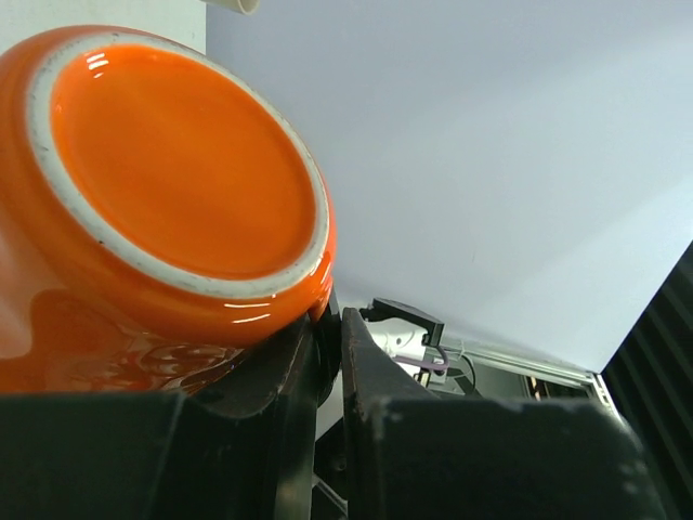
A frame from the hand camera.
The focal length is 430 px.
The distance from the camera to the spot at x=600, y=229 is 31 inches.
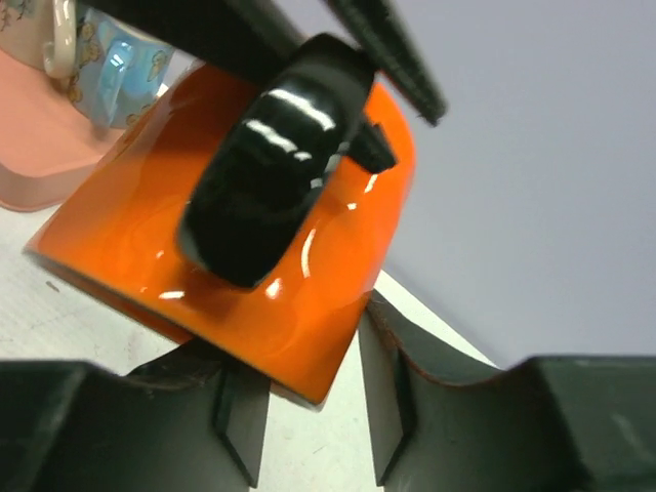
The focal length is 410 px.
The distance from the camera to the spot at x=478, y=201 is 22 inches.
